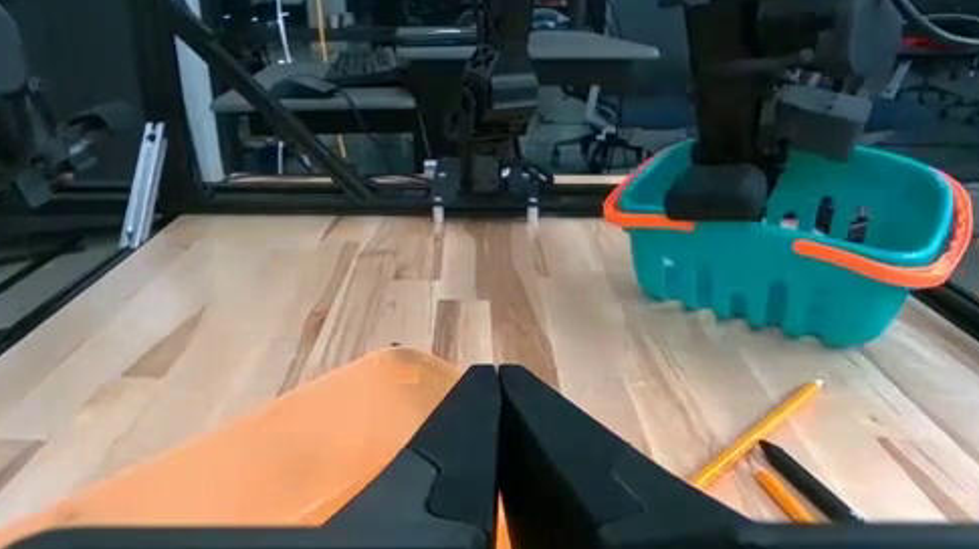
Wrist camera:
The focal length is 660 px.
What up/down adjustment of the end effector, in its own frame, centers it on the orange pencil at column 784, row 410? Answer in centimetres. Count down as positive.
15.8

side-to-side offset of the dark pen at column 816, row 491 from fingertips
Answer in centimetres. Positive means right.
18.3

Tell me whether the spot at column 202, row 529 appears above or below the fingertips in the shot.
Below

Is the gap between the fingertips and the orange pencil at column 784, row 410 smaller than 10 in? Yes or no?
No

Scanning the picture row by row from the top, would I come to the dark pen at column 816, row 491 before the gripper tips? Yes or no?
No

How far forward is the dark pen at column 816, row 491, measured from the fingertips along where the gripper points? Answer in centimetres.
17.7

